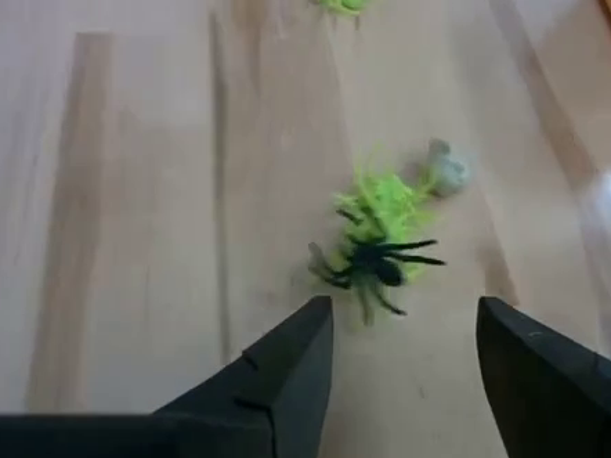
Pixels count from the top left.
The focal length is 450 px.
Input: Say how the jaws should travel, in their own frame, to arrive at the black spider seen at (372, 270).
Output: Left 10mm, up 2mm and forward 25mm.
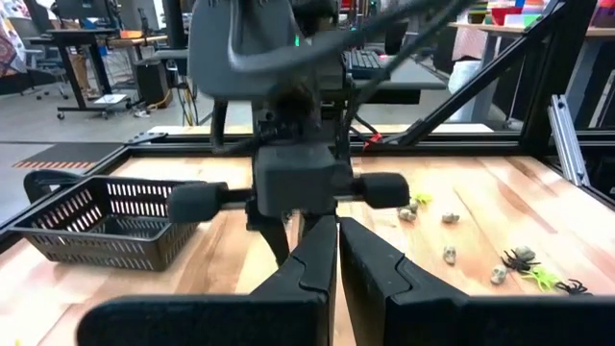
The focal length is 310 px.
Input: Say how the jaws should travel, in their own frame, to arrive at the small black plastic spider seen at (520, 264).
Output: Right 197mm, down 132mm and forward 161mm.
